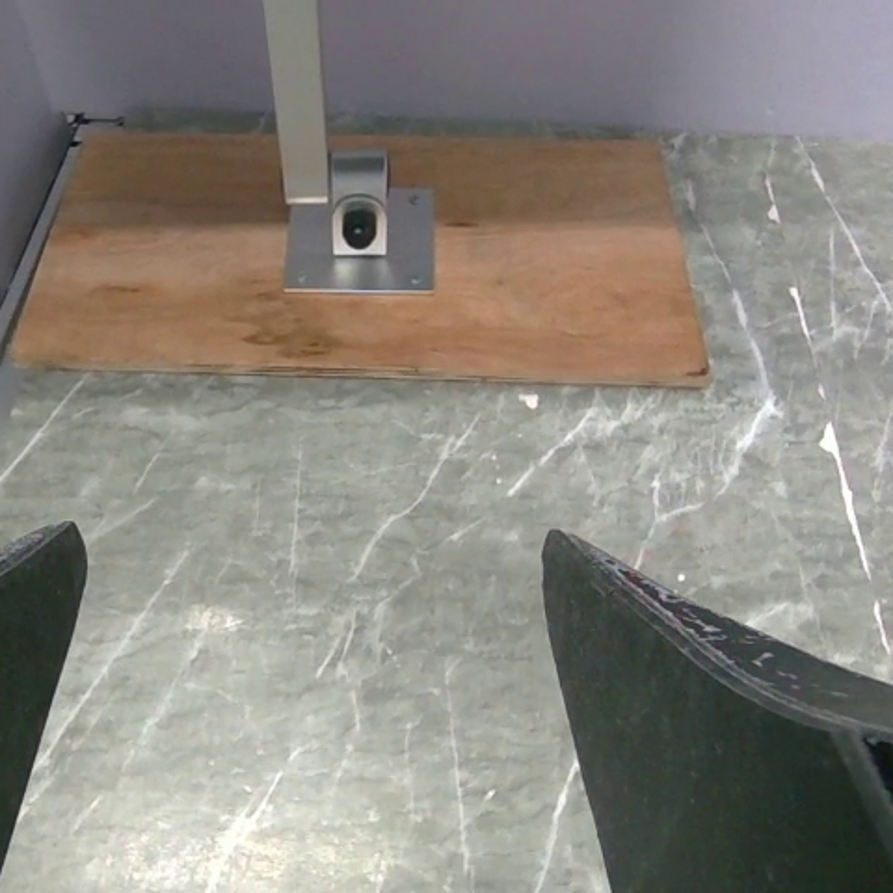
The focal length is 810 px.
The wooden board located at 560,306 closer than 100 centimetres to the fingertips? (yes/no)
Answer:
Yes
Give the horizontal offset in the image from the fingertips to the metal stand located at 358,255. Reply in plain English.
Answer:
1.3 centimetres to the right to line up with the metal stand located at 358,255.
How far ahead of the fingertips is the metal stand located at 358,255, measured along the gripper's pointing direction? Tell me briefly.
Answer:
Still 36.5 centimetres.
